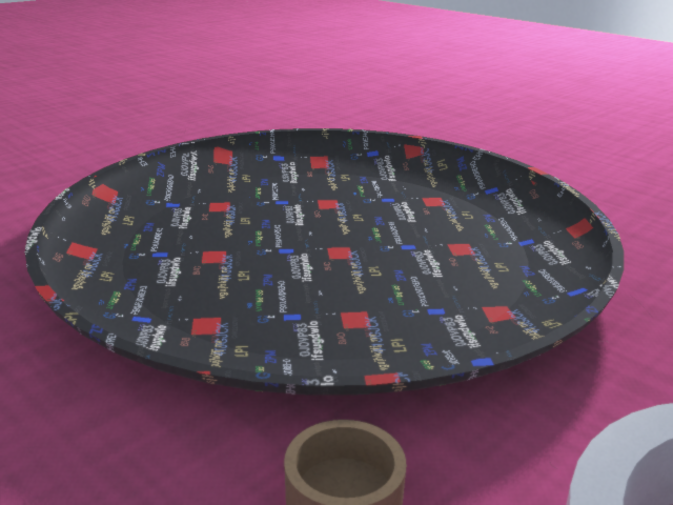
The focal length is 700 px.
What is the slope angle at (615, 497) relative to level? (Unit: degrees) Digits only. 0
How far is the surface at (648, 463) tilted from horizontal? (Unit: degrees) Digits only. 90
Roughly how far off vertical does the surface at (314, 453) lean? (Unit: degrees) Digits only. 1
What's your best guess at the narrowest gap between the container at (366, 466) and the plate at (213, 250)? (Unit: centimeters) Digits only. 0.9
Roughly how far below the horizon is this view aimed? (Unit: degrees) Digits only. 27
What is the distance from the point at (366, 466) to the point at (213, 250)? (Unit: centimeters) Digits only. 13.7
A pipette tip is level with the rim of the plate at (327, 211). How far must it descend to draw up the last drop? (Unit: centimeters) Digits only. 1.5
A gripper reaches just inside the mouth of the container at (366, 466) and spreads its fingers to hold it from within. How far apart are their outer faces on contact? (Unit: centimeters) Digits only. 2.4
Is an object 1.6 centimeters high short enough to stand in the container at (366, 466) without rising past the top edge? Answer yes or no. No
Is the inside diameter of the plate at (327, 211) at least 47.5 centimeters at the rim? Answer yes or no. No
